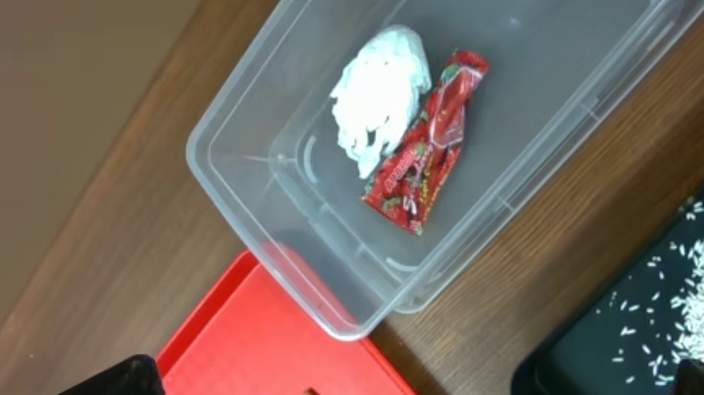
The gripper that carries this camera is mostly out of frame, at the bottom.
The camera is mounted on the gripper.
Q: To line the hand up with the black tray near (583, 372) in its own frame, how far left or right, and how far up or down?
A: 4.4 inches right and 7.5 inches down
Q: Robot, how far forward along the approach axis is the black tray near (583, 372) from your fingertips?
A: around 8.0 inches
